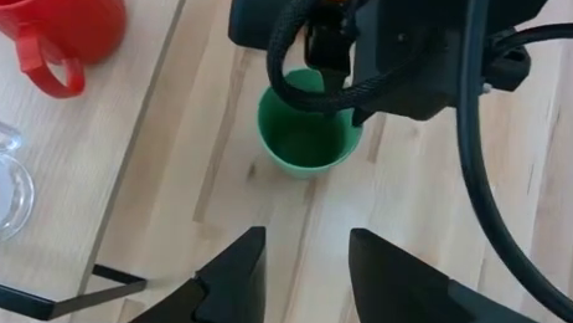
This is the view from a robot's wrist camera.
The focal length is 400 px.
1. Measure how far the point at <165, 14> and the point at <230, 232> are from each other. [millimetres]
228 mm.
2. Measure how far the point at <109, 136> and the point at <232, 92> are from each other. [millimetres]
189 mm.
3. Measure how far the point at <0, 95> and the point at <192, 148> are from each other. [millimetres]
192 mm.
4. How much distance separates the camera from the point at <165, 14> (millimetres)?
325 mm.
